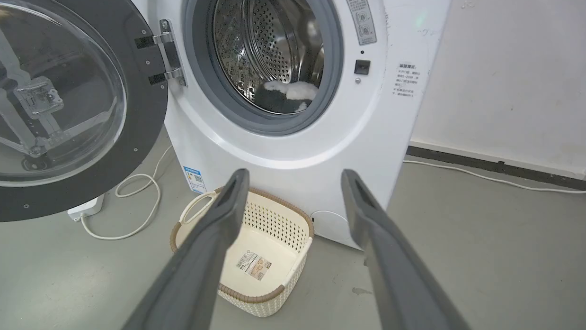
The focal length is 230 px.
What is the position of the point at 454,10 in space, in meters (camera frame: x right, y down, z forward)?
(0.478, -0.459, 0.666)

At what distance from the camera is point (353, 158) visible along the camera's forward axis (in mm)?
450

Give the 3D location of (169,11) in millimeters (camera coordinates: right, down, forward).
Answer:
(-251, -312, 450)

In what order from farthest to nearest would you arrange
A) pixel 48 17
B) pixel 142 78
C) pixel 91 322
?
pixel 91 322
pixel 142 78
pixel 48 17

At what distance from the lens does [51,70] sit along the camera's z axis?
324mm

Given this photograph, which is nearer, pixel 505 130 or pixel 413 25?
pixel 413 25

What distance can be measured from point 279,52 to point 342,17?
47.8 cm

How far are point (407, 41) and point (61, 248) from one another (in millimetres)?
1019

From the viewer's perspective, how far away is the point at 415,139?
3.062 ft

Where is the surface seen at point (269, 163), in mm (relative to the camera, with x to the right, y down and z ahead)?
(-59, -3, 567)

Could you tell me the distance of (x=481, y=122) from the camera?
799 millimetres

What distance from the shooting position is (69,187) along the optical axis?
42.5 cm

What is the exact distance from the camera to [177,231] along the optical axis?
0.529 meters

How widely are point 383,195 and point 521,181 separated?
2.413 feet

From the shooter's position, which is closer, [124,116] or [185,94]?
[124,116]

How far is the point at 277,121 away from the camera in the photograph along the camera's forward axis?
533 mm

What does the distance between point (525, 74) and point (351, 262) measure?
2.524ft

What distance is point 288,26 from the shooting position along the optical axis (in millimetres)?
731

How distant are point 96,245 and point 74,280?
109mm

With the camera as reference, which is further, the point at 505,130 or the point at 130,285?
the point at 505,130

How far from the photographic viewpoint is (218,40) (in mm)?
533

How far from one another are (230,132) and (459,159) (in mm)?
868

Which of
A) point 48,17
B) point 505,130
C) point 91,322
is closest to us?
point 48,17
